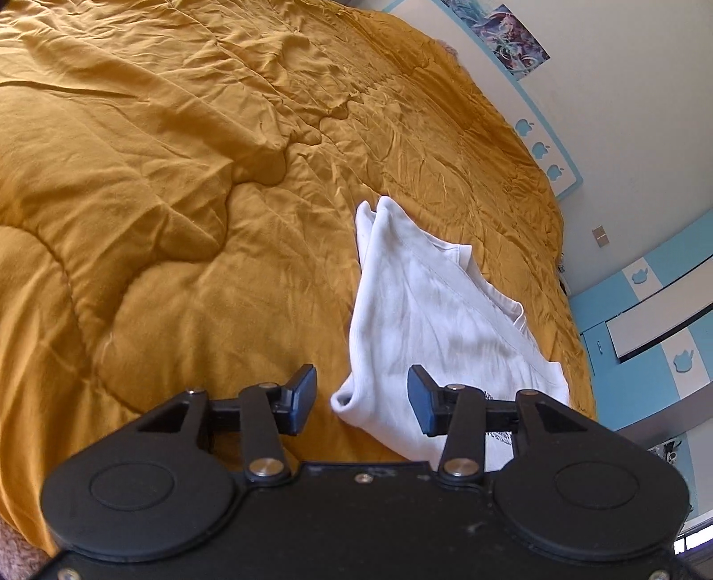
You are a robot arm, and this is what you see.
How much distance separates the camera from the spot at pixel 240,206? Its depth is about 196 millimeters.
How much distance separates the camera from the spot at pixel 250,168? Its depth is about 222 millimeters.
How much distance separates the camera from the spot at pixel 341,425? Its depth is about 162 millimeters.
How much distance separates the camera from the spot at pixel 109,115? Its depth is about 127 millimeters.
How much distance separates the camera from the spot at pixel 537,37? Its depth is about 1283 millimeters.
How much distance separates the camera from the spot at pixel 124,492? Its depth is about 41 millimeters.
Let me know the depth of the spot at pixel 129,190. The depth is 117 millimeters.
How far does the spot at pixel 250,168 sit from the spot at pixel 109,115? Around 113 millimeters, point to point.
